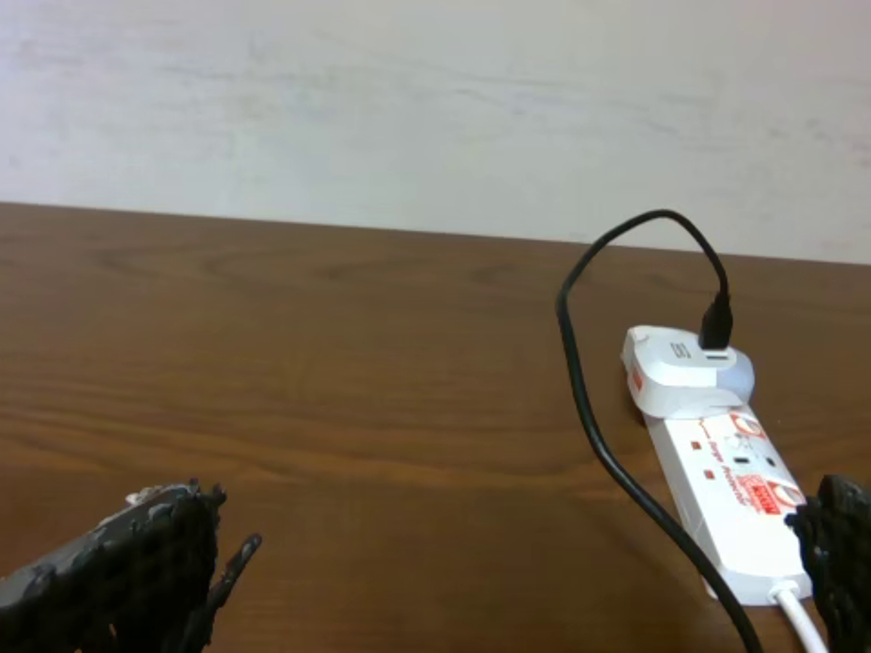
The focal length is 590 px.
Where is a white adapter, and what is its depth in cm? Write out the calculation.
Position in the image: (691, 382)
Opposite edges: (672, 330), (778, 599)
Size in the image = √((778 − 672)² + (599 − 330)²) = 289 px
Physical size ≈ 15.6 cm
Depth = focal length × physical size ÷ size in the image = 590 × 15.6 ÷ 289 = 31.8 cm
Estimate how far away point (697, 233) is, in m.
0.617
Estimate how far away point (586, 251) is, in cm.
59.3
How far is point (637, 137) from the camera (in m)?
0.580
